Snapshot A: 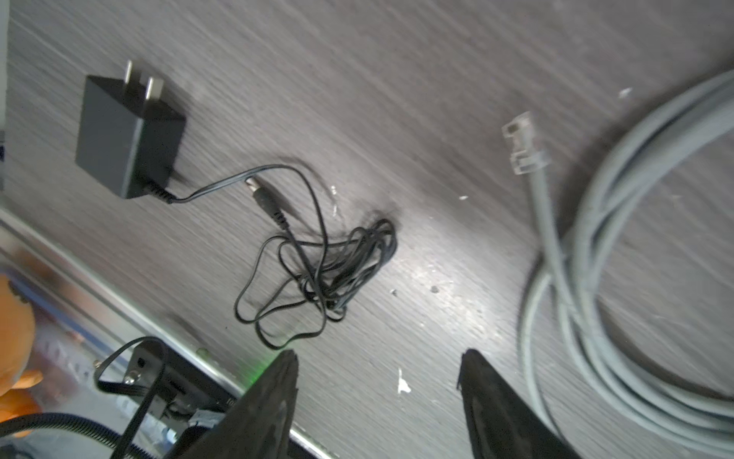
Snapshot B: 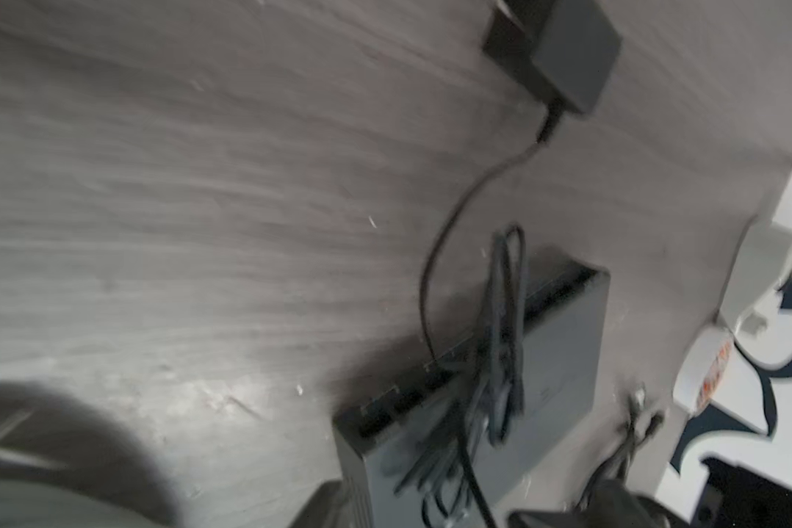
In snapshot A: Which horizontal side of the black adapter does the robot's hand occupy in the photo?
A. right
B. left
A
